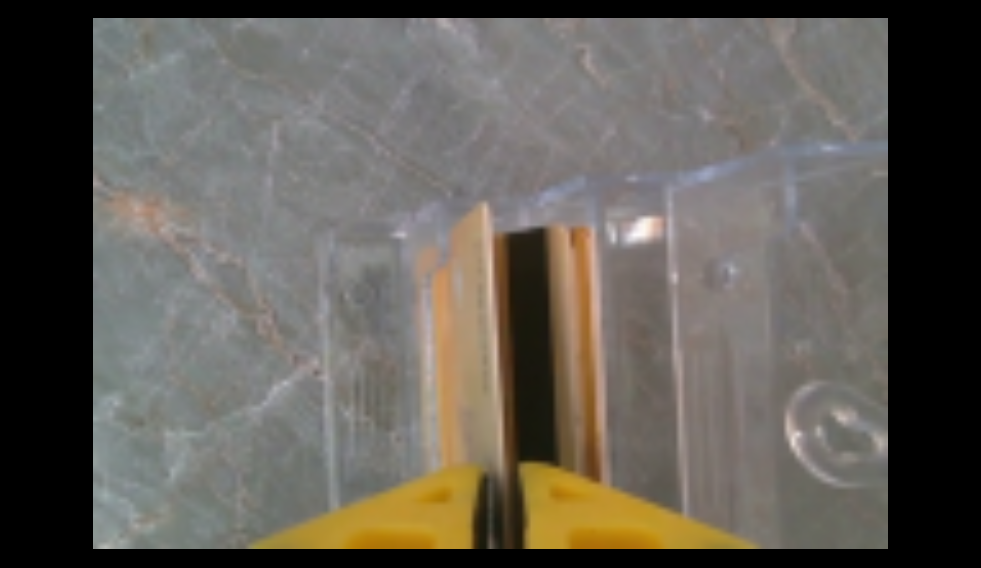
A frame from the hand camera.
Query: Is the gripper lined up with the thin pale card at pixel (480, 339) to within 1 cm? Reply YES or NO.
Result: NO
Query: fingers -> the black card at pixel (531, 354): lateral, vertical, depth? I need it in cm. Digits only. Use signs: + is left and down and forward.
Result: -0.6, -1.2, +2.2
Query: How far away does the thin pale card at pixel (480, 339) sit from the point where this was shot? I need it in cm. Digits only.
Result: 9.4
